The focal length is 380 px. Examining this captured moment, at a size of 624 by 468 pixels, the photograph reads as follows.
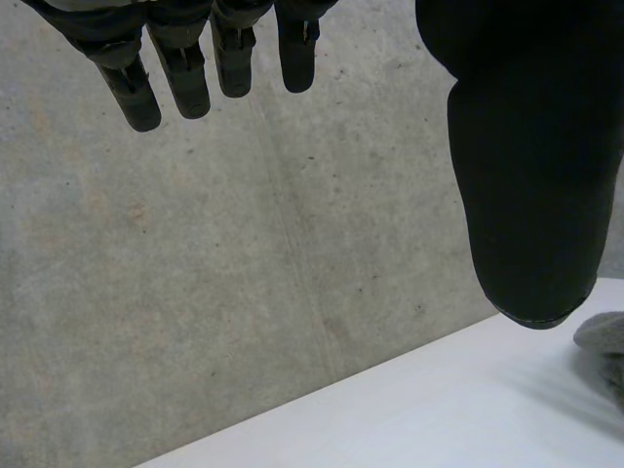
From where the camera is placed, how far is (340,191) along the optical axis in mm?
741

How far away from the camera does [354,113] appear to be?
0.75 metres

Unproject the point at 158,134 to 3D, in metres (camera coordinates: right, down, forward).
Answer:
(-0.266, -0.178, 0.656)

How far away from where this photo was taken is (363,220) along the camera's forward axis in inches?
29.64

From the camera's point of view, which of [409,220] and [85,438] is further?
[409,220]

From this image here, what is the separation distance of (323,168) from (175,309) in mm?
372

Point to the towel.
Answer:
[604,337]

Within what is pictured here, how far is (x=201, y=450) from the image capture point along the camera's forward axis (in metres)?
0.63

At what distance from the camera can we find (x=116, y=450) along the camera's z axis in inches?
24.95

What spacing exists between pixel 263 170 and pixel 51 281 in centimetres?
39.6

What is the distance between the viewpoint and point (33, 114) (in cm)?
60.7

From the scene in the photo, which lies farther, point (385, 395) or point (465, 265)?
point (465, 265)

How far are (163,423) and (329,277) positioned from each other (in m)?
0.39

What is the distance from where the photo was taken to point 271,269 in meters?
0.70

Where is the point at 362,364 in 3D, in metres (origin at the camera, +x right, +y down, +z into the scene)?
(0.096, 0.249, 0.748)

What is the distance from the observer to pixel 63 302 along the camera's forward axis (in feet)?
2.02

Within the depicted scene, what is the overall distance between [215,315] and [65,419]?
0.937 feet
